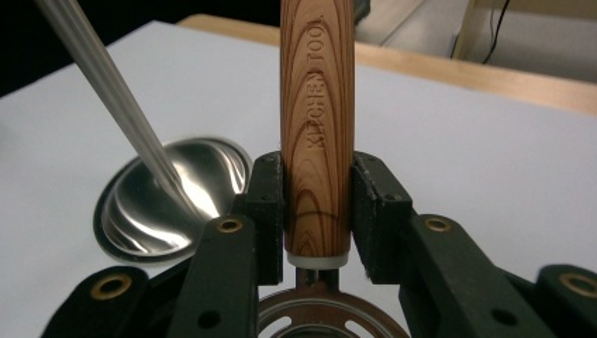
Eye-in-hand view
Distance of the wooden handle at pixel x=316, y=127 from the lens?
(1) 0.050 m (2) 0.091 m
2
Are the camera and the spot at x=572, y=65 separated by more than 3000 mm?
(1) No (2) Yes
1
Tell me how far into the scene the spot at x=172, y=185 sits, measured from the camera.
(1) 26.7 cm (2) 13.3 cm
1
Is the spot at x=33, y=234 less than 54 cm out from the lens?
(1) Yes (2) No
1
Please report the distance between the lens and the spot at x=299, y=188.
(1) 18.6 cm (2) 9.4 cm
2
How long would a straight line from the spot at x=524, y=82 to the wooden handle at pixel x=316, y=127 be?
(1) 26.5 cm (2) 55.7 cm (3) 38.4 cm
3
